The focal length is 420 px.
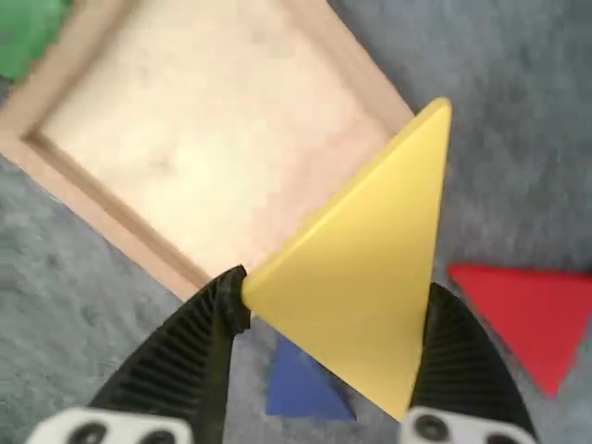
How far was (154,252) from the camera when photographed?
7.09 inches

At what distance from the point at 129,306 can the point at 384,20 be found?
16.7cm

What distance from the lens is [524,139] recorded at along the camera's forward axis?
0.578ft

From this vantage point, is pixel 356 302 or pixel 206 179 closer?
pixel 356 302

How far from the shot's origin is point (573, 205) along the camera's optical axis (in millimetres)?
188

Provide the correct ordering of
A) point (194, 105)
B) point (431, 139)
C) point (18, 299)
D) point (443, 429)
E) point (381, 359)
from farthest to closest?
point (18, 299)
point (194, 105)
point (381, 359)
point (431, 139)
point (443, 429)

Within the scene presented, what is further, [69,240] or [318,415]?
[318,415]

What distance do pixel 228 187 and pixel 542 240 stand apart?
146 millimetres

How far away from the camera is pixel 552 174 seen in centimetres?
18.2

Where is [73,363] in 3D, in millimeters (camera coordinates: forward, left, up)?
(214, 111, -74)

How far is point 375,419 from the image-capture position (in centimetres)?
23.4

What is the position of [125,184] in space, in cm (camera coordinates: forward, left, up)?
(17.6, 7.0, 1.4)

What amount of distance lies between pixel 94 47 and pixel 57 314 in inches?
4.96

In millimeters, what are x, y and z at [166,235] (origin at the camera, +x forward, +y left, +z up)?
(183, 54, -8)

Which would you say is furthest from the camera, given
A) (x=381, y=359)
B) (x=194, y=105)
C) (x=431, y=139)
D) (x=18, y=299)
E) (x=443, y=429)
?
(x=18, y=299)

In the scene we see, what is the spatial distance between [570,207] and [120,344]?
0.22 m

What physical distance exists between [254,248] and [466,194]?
9.7 centimetres

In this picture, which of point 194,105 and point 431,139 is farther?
point 194,105

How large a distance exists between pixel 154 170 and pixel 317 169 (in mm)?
68

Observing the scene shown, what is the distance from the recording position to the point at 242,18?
0.15m

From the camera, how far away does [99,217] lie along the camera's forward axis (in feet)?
0.57

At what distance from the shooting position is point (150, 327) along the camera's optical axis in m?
0.21

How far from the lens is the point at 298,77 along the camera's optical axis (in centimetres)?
16.2
